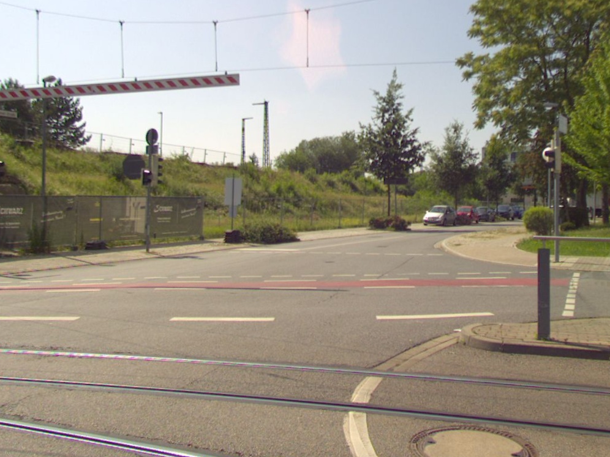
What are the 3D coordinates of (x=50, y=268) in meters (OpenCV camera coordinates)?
(-7.27, 1.09, 17.87)

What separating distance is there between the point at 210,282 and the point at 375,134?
2887 centimetres

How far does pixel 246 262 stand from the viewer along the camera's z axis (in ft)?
59.7

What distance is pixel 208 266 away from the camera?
17265mm

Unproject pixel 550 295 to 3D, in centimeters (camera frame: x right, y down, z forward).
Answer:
(403, 106, 997)

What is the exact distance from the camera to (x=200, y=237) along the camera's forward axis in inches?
1141

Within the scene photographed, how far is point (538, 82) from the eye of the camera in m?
30.2

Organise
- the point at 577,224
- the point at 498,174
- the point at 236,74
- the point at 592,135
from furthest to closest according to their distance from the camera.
1. the point at 498,174
2. the point at 577,224
3. the point at 592,135
4. the point at 236,74

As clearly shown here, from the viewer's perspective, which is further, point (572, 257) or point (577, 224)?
point (577, 224)

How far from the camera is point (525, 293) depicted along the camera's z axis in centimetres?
1018

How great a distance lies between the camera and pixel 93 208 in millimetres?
23199

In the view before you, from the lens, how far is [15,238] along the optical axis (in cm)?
2080

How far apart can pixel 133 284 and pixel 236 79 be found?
4.81 meters

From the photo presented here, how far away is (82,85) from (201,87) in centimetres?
286

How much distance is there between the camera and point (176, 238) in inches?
1091

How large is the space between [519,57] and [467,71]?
6.27 meters

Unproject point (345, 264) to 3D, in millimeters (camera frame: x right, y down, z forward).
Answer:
(1102, 947, 16709)

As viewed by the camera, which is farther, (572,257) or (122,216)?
(122,216)

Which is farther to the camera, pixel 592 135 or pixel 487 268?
pixel 592 135

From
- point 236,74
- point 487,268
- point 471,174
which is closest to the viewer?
point 236,74

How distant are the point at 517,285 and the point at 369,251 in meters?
10.5

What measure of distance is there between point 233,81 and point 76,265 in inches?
338

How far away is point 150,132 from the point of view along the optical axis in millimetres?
22046
